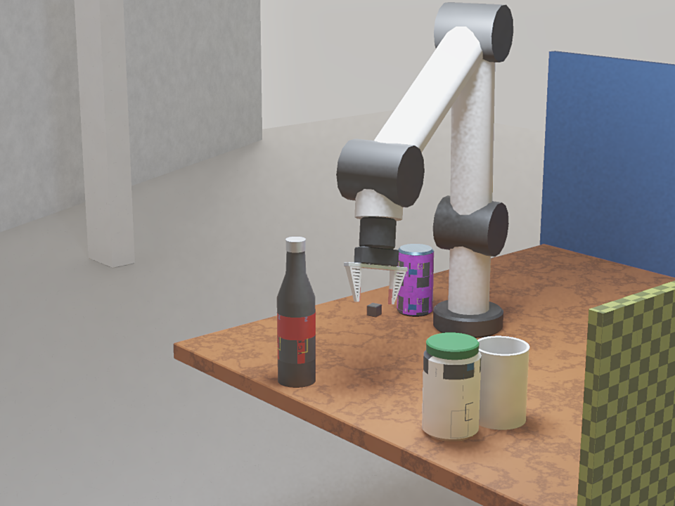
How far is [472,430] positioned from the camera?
5.697 feet

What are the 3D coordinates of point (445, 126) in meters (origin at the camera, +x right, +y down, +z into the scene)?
(0.664, -0.776, 7.625)

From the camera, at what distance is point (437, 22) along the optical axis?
6.661 ft

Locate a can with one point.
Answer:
[416,280]

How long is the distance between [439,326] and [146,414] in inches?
54.99

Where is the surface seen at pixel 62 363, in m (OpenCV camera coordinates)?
(-0.823, 0.331, 3.708)

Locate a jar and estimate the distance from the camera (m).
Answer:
(451, 386), 1.707 m

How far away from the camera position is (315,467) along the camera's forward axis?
9.941 feet

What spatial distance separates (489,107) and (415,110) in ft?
0.667

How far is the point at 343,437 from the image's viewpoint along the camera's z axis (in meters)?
1.809

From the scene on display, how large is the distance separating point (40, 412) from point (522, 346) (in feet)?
6.282

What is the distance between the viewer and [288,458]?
3.079 m

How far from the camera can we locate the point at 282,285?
190.3cm

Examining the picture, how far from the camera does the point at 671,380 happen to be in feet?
4.985

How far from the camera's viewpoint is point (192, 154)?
6.507 metres

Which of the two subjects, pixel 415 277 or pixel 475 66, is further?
pixel 415 277

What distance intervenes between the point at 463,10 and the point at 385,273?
2.644 m

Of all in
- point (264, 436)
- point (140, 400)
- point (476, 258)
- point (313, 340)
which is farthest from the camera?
point (140, 400)

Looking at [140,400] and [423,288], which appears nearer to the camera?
[423,288]
